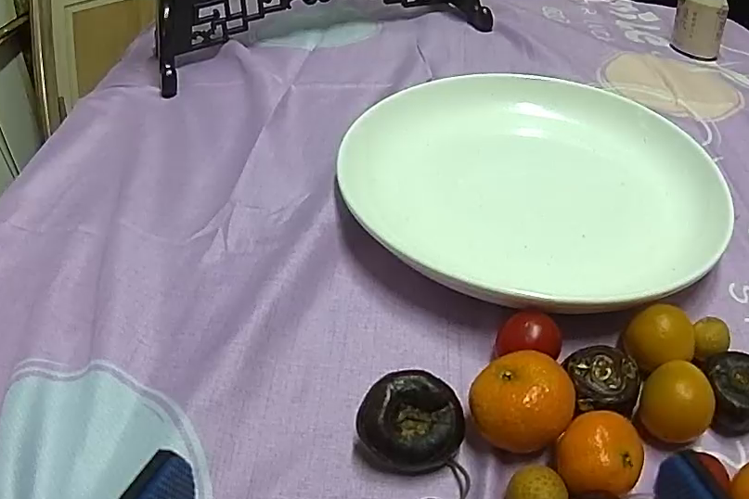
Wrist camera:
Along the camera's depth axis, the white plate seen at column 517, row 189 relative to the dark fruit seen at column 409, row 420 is farther.
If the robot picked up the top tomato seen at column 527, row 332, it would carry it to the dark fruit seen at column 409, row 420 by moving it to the left in the frame.
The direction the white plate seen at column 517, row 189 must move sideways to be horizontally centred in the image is left.
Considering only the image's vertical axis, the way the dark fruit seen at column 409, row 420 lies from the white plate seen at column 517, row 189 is down.
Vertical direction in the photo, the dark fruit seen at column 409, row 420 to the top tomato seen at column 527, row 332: up.
